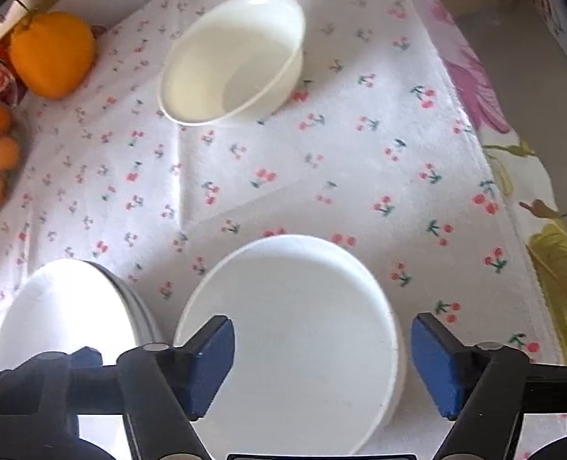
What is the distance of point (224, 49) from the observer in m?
0.347

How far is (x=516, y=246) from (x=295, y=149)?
0.150 meters

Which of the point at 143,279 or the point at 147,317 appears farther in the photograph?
the point at 143,279

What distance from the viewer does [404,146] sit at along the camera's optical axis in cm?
25.9

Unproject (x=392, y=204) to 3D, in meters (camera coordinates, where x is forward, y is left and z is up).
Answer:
(0.254, -0.058, 0.014)

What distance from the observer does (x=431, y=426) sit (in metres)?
0.204

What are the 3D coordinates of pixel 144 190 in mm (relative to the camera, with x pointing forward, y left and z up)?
(360, 107, 30)

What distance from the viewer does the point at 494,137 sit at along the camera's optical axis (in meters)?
0.241

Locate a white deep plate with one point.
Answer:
(294, 333)

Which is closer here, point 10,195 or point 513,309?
point 513,309

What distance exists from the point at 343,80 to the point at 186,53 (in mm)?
123

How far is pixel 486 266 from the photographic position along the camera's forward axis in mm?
217

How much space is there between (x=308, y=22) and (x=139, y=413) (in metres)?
0.332

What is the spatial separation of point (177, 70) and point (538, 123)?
0.453 metres

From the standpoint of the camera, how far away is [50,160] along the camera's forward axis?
0.448 meters

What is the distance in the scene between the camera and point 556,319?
19.4cm

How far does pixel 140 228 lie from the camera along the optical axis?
347 millimetres

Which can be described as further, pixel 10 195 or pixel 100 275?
pixel 10 195
